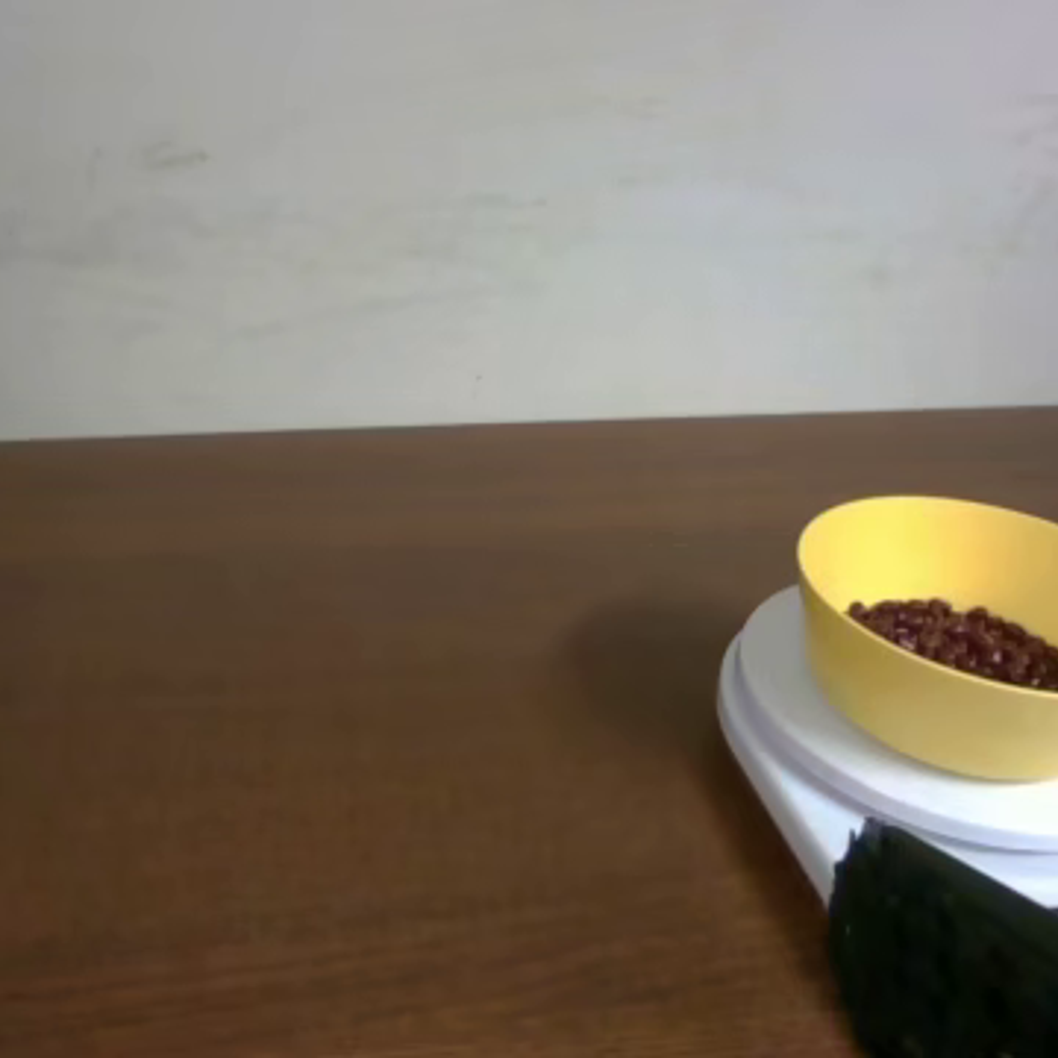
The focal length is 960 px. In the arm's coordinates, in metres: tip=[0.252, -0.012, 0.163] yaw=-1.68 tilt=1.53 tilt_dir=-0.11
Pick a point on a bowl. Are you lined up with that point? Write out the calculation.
Bowl: at (994, 721)
Going straight down, the gripper lands: below the image
Gap right in the image ~ 0.173 m
Gap up in the image ~ 0.149 m
Image right, in the arm's axes = (cos(yaw), sin(yaw)) = (cos(-1.68), sin(-1.68)) = (-0.109, -0.994)
Image up, in the arm's axes = (-sin(yaw), cos(yaw)) = (0.994, -0.109)
Move = gap right * image right + gap up * image up = 0.173 * (-0.109, -0.994) + 0.149 * (0.994, -0.109) = (0.129, -0.188) m
New position = tip + move = (0.252, -0.012) + (0.129, -0.188) = (0.381, -0.200) m
Length of the move = sqrt(0.129**2 + (-0.188)**2) = 0.228 m
Lined up (within 0.02 m)? 0.228 >= 0.02, so no
